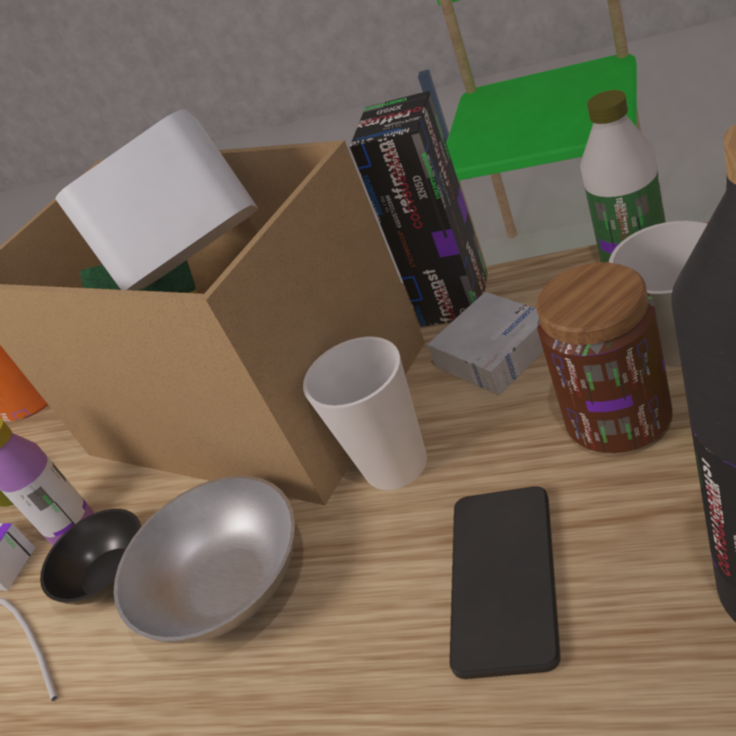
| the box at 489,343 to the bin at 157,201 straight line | 29.9 cm |
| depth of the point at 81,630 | 70.3 cm |
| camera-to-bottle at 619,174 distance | 69.8 cm |
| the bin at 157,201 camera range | 66.2 cm |
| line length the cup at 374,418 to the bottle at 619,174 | 28.3 cm |
